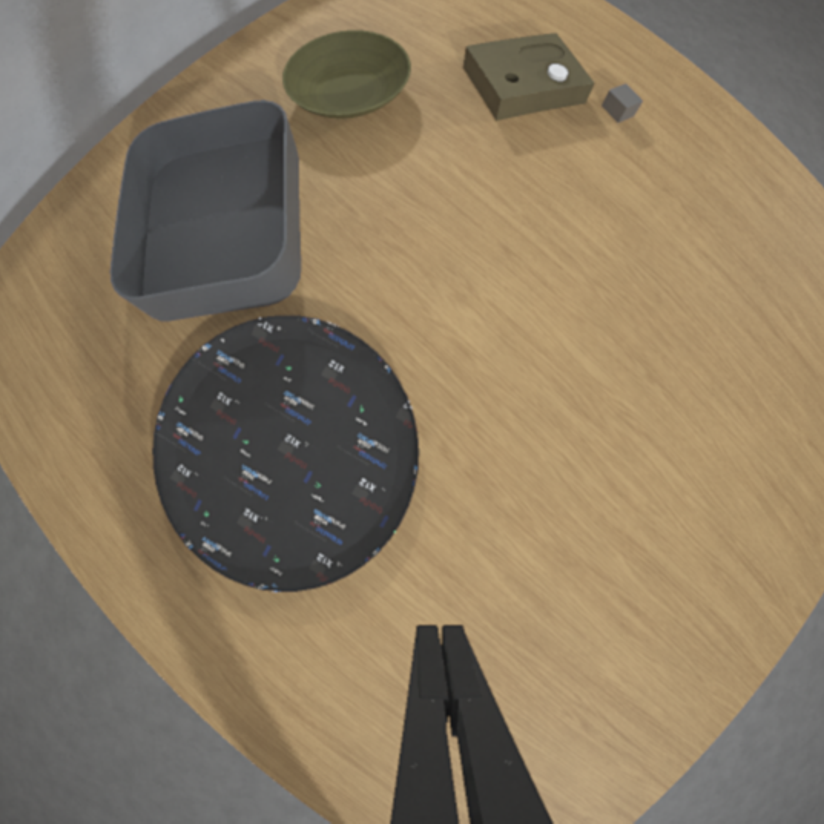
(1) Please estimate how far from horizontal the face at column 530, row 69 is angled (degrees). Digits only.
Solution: 1
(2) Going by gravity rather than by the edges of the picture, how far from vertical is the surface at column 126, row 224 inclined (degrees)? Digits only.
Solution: 0
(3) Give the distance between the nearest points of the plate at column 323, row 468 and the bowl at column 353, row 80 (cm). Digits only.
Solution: 23
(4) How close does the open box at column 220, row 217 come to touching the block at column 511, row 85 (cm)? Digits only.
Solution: 23
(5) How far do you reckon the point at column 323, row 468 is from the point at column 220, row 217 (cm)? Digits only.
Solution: 30
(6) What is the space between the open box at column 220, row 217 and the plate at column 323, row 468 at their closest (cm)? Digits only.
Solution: 2
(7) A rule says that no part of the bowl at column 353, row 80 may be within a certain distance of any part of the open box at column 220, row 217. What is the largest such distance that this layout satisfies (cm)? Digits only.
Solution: 3
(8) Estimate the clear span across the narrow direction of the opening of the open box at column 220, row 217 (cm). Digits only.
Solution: 18
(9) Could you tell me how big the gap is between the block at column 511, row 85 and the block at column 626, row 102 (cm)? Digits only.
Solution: 2
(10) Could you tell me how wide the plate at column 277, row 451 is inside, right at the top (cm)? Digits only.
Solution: 26
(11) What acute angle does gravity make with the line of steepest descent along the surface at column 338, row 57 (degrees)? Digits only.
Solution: 47
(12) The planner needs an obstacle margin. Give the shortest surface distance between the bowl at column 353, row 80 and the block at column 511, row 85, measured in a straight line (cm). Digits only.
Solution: 7
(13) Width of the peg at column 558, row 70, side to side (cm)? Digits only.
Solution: 2
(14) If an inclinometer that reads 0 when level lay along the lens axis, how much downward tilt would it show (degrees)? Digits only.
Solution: 83
